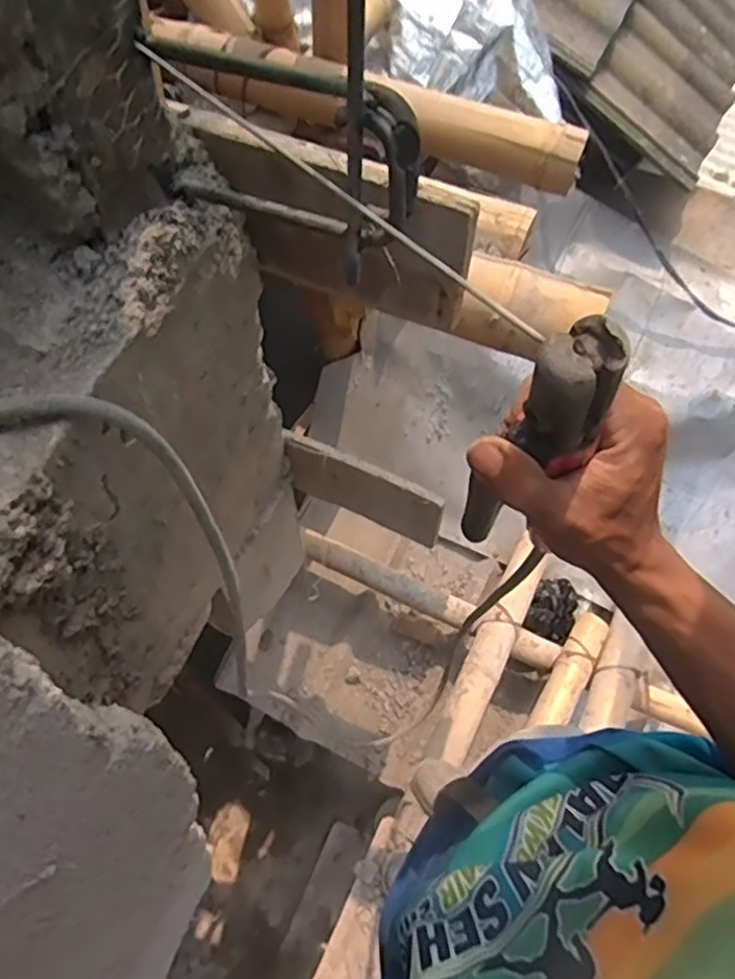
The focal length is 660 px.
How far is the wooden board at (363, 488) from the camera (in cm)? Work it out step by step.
Edges: (286, 456), (441, 524)
Actual span ≈ 19.9 cm
Span in pixels = √((441 - 286)² + (524 - 456)²) = 169 px
Distance = focal length · actual span / span in pixels = 660 · 19.9 / 169 = 77.7 cm
